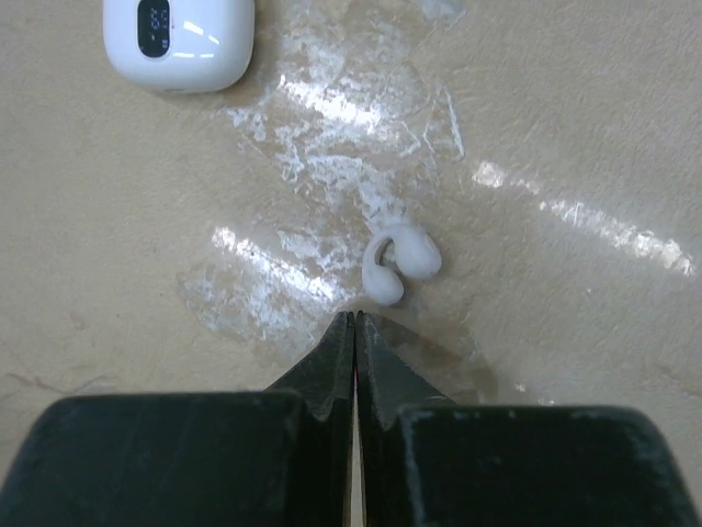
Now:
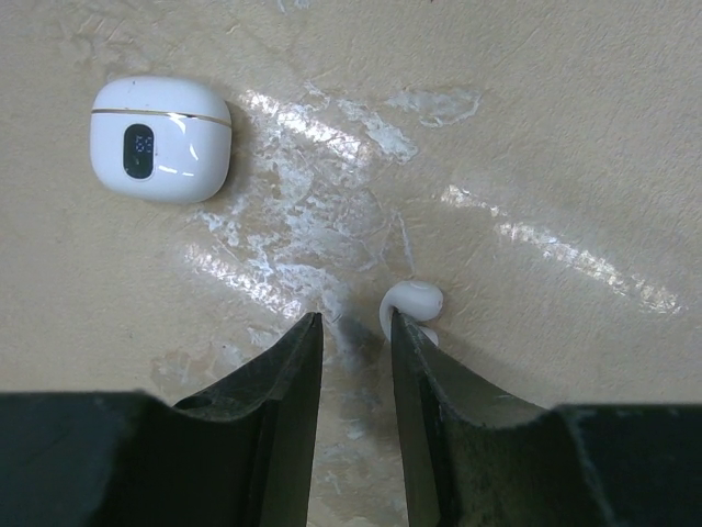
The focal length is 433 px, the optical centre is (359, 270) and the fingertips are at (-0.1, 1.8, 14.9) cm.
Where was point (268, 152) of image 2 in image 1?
[295, 30]
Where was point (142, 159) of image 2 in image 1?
[157, 35]
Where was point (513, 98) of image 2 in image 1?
out of view
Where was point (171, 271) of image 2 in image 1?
[195, 175]
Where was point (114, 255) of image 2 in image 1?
[135, 163]
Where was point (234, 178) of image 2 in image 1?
[259, 65]
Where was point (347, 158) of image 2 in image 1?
[384, 29]
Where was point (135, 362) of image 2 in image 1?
[160, 278]
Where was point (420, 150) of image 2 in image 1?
[469, 10]
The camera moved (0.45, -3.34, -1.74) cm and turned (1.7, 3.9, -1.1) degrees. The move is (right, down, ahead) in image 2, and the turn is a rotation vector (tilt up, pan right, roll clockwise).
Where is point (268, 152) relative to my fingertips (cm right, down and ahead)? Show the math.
Same point in image 1: (295, 30)
Lens distortion: small
Without the rotation = (295, 30) rotated by (-1.7, -3.9, 1.1) degrees = (270, 42)
Disparity in y = 42 - 152 = -110 px
Pixels from centre = 42 - 270 = -228 px
Depth = (focal length * move down - pixels from centre * move ahead) / disparity = (433 * (-3.34) - (-228) * (-1.74)) / (-110) = (-1446.22 - 396.72) / (-110) = -1842.94 / (-110) = 16.8 cm
Right of the camera = (x - centre x) * depth / focal length = (268 - 359) * 16.8 / 433 = -3.5 cm
Down from the camera = (y - centre y) * depth / focal length = (152 - 270) * 16.8 / 433 = -4.6 cm
From the fingertips = (right, down, depth) - fingertips = (-3.5, -4.6, 16.8) - (-0.1, 1.8, 14.9) = (-3.4, -6.4, 1.9) cm
Between the fingers? no
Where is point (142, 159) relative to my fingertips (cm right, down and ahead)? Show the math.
Same point in image 1: (157, 35)
Lens distortion: small
Without the rotation = (157, 35) rotated by (-1.7, -3.9, 1.1) degrees = (128, 39)
Disparity in y = 39 - 159 = -120 px
Pixels from centre = 39 - 270 = -231 px
Depth = (focal length * move down - pixels from centre * move ahead) / disparity = (433 * (-3.34) - (-231) * (-1.74)) / (-120) = (-1446.22 - 401.94) / (-120) = -1848.16 / (-120) = 15.4 cm
Right of the camera = (x - centre x) * depth / focal length = (142 - 359) * 15.4 / 433 = -7.7 cm
Down from the camera = (y - centre y) * depth / focal length = (159 - 270) * 15.4 / 433 = -3.9 cm
From the fingertips = (right, down, depth) - fingertips = (-7.7, -3.9, 15.4) - (-0.1, 1.8, 14.9) = (-7.6, -5.7, 0.5) cm
Between the fingers? no
